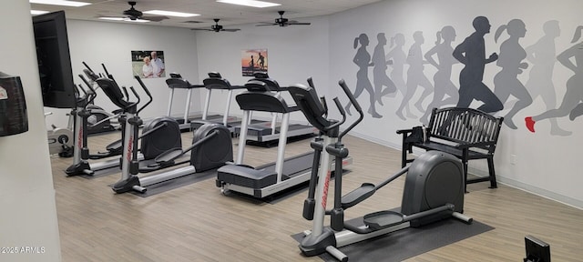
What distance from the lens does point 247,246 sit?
11.1 feet

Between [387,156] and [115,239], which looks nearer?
[115,239]

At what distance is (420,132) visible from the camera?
17.7ft

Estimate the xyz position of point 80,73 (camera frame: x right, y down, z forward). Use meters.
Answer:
(-5.15, -1.41, 9.57)

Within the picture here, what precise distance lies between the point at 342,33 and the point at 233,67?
13.9ft

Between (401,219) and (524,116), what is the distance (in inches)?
97.9

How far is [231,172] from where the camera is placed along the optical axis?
4.59 metres

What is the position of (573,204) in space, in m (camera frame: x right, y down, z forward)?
(3.01, 0.78, 4.18)

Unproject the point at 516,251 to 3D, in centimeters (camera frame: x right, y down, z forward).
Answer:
(182, 97, 315)

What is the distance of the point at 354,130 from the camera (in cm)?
855

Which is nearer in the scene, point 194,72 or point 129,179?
point 129,179

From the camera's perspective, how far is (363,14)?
7.73 m

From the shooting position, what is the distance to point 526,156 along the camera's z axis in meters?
4.70

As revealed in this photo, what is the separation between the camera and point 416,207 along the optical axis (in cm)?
354

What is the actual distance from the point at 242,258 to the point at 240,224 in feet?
2.43

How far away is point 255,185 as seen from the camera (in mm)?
4383

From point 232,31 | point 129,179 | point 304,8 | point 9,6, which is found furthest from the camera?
point 232,31

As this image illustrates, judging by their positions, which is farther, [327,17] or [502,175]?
[327,17]

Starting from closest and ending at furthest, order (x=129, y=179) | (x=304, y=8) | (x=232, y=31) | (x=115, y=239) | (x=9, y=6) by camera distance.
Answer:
(x=9, y=6), (x=115, y=239), (x=129, y=179), (x=304, y=8), (x=232, y=31)

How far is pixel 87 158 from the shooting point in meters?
5.77

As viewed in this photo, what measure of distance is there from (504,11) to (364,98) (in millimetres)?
3354

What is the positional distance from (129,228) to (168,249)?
2.30ft

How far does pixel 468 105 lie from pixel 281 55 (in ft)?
19.1
